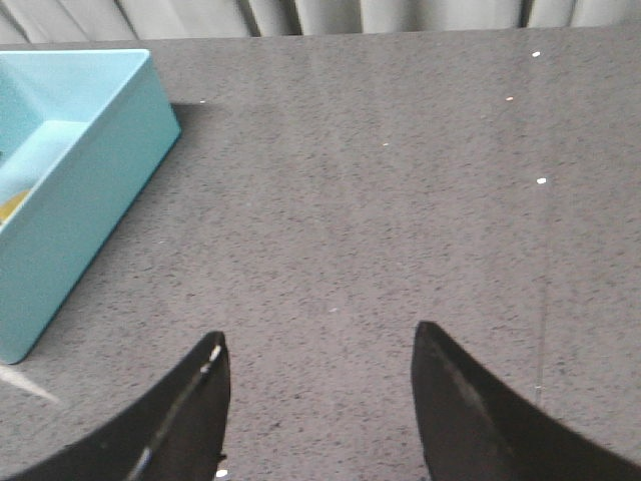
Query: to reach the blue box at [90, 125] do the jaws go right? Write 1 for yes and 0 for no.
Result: 0
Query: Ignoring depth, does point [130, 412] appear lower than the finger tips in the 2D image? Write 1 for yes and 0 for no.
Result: 1.
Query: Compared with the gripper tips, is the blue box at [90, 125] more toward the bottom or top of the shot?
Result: The blue box at [90, 125] is closer to the top edge than the gripper tips.
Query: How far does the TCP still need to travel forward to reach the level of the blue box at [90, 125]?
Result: It's 0.349 m.
